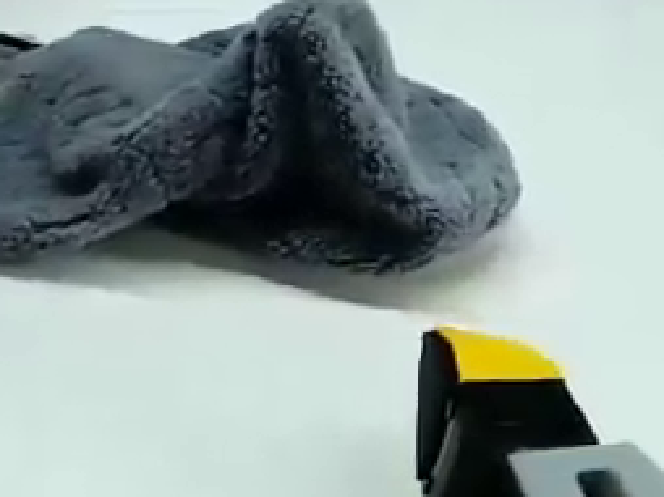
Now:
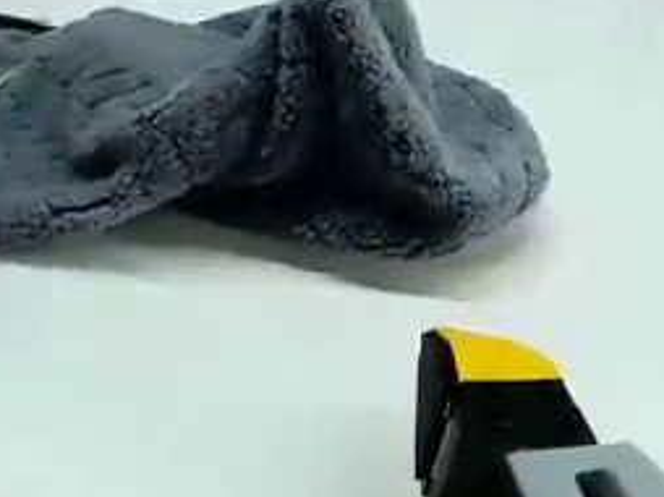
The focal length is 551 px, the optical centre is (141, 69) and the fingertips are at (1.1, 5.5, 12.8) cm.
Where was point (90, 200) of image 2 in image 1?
[70, 215]
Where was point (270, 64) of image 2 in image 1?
[244, 85]
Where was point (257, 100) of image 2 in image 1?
[231, 120]
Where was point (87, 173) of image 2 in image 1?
[70, 189]
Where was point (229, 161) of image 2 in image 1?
[204, 179]
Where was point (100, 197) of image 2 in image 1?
[80, 213]
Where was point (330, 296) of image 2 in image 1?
[306, 309]
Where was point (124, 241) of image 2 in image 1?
[105, 256]
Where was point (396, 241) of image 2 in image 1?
[367, 257]
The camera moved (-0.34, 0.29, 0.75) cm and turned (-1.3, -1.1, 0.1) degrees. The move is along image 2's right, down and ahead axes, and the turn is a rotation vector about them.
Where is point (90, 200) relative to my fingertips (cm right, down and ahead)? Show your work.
Same point in image 1: (70, 215)
Lens distortion: small
Without the rotation = (70, 215) rotated by (1.3, 1.1, -0.1) degrees = (81, 201)
Parallax in x = 81 - 90 = -9 px, too small to triangulate
Depth: about 19.0 cm
Right of the camera = (x - centre x) * depth / focal length = (90 - 141) * 19.0 / 551 = -1.8 cm
Down from the camera = (y - centre y) * depth / focal length = (200 - 69) * 19.0 / 551 = 4.5 cm
From the fingertips = (right, down, depth) - fingertips = (-1.8, 4.5, 19.0) - (1.1, 5.5, 12.8) = (-2.9, -1.0, 6.2) cm
Is that point where the fingertips would close? no
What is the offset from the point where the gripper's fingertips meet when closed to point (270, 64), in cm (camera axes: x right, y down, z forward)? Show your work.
Same point in image 1: (244, 85)
Lens distortion: small
Without the rotation = (244, 85) rotated by (1.3, 1.1, -0.1) degrees = (255, 72)
Parallax in x = 255 - 270 = -15 px
Pixels from centre = 255 - 141 = 114 px
Depth = (focal length * move right - pixels from centre * move ahead) / parallax = (551 * (-0.34) - 114 * 0.75) / (-15) = (-187.34 - 85.5) / (-15) = -272.84 / (-15) = 18.2 cm
Right of the camera = (x - centre x) * depth / focal length = (270 - 141) * 18.2 / 551 = 4.3 cm
Down from the camera = (y - centre y) * depth / focal length = (64 - 69) * 18.2 / 551 = -0.2 cm
From the fingertips = (right, down, depth) - fingertips = (4.3, -0.2, 18.2) - (1.1, 5.5, 12.8) = (3.2, -5.7, 5.4) cm
Is that point where the fingertips would close? no
